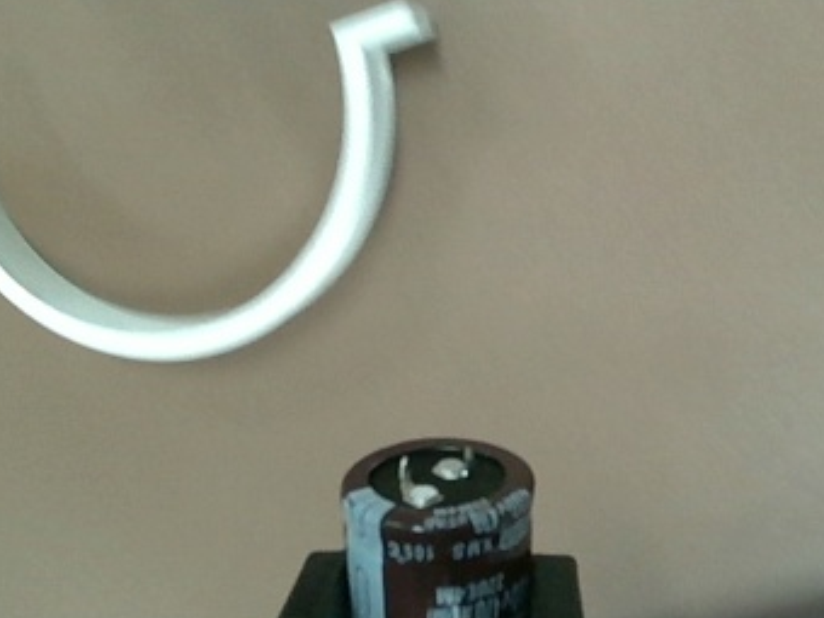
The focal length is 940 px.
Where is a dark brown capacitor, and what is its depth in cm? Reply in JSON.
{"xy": [439, 541], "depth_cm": 13.4}
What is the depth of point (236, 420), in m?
0.347
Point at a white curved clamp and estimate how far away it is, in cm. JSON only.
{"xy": [175, 328], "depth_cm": 32.6}
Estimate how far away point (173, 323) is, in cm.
33.1
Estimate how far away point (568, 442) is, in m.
0.329
